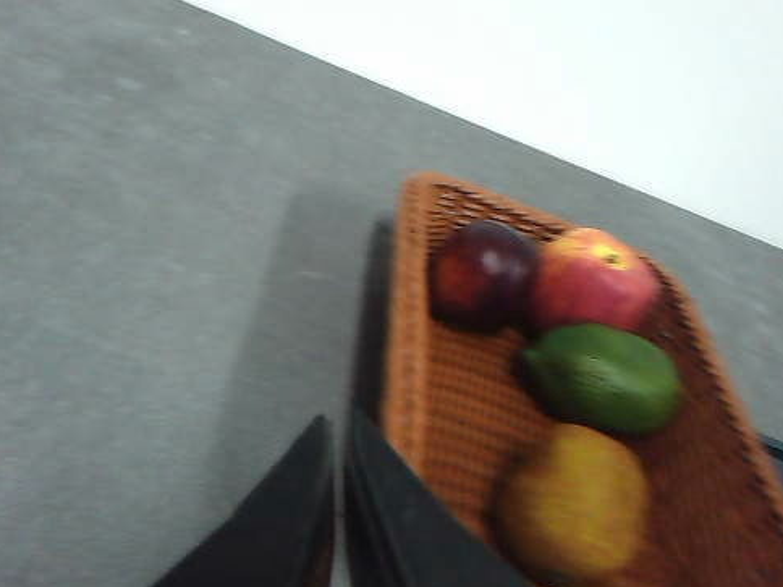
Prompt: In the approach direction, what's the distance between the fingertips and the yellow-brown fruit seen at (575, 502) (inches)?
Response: 5.4

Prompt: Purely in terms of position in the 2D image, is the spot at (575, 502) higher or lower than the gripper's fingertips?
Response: lower

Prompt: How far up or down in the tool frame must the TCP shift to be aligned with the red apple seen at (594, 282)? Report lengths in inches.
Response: down: 3.3

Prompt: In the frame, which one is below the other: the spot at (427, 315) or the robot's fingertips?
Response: the robot's fingertips

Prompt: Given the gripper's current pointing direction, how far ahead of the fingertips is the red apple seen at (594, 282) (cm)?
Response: 27.4

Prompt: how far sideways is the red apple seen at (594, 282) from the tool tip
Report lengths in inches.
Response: right: 5.5

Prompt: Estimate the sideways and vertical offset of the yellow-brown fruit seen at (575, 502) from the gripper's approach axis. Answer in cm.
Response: right: 9.3, down: 12.3

